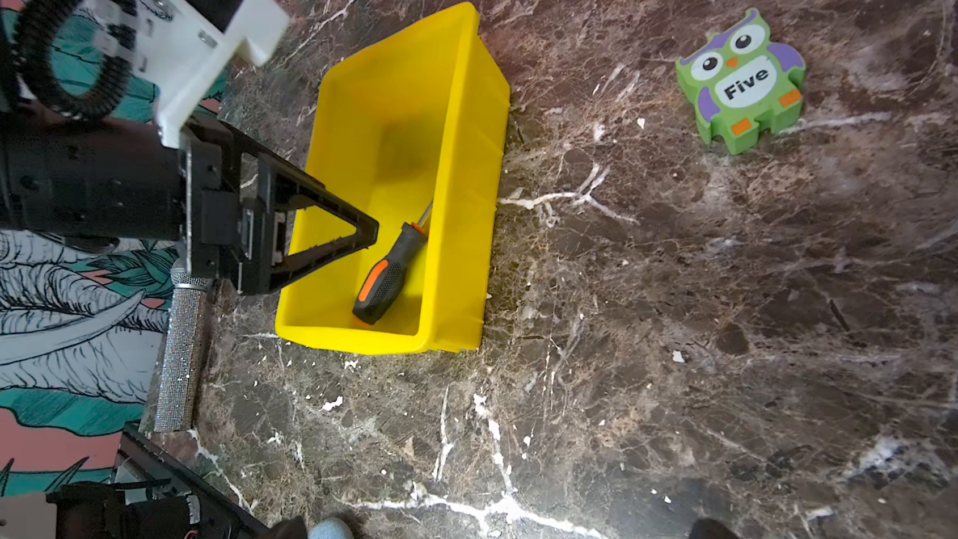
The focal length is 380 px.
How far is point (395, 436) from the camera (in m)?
0.34
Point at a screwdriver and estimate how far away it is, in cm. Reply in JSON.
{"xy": [383, 285], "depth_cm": 33.3}
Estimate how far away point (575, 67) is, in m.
0.30
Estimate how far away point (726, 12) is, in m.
0.25
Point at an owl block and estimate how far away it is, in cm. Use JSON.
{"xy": [742, 75], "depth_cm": 22.3}
